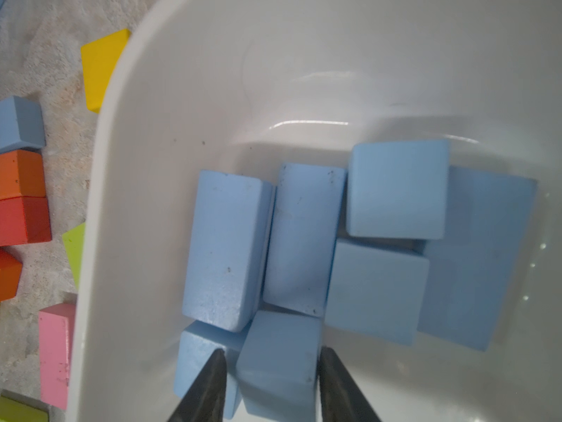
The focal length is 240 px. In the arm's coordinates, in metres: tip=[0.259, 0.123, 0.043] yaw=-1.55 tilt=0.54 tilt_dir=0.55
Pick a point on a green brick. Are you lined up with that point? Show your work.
Green brick: at (72, 238)
Going straight down, the gripper lands at: (273, 359)
Offset right in the image: about -0.138 m
Offset up in the image: about 0.042 m
Image right, in the arm's axes = (cos(yaw), sin(yaw)) = (cos(-1.55), sin(-1.55)) = (0.021, -1.000)
Image up, in the arm's axes = (-sin(yaw), cos(yaw)) = (1.000, 0.021)
Move = offset right * image right + offset up * image up = -0.138 * (0.021, -1.000) + 0.042 * (1.000, 0.021) = (0.039, 0.139) m
Goal = tip + move = (0.259, 0.123) + (0.039, 0.139) = (0.298, 0.262) m
Distance to move = sqrt(0.039^2 + 0.139^2) = 0.144 m
Lined up (within 0.02 m)? 0.144 >= 0.02, so no
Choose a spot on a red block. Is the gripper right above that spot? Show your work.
Red block: at (9, 222)
Going straight down, the gripper lands at: (273, 359)
Offset right in the image: about -0.199 m
Offset up in the image: about 0.051 m
Image right, in the arm's axes = (cos(yaw), sin(yaw)) = (cos(-1.55), sin(-1.55)) = (0.021, -1.000)
Image up, in the arm's axes = (-sin(yaw), cos(yaw)) = (1.000, 0.021)
Move = offset right * image right + offset up * image up = -0.199 * (0.021, -1.000) + 0.051 * (1.000, 0.021) = (0.047, 0.200) m
Goal = tip + move = (0.259, 0.123) + (0.047, 0.200) = (0.306, 0.323) m
Distance to move = sqrt(0.047^2 + 0.200^2) = 0.205 m
Lined up (within 0.02 m)? 0.205 >= 0.02, so no
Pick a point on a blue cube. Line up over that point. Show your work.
Blue cube: at (398, 173)
Going straight down, the gripper lands at: (273, 359)
Offset right in the image: about 0.044 m
Offset up in the image: about 0.067 m
Image right, in the arm's axes = (cos(yaw), sin(yaw)) = (cos(-1.55), sin(-1.55)) = (0.021, -1.000)
Image up, in the arm's axes = (-sin(yaw), cos(yaw)) = (1.000, 0.021)
Move = offset right * image right + offset up * image up = 0.044 * (0.021, -1.000) + 0.067 * (1.000, 0.021) = (0.068, -0.043) m
Goal = tip + move = (0.259, 0.123) + (0.068, -0.043) = (0.327, 0.080) m
Distance to move = sqrt(0.068^2 + (-0.043)^2) = 0.080 m
Already lined up (within 0.02 m)? 0.080 >= 0.02, so no
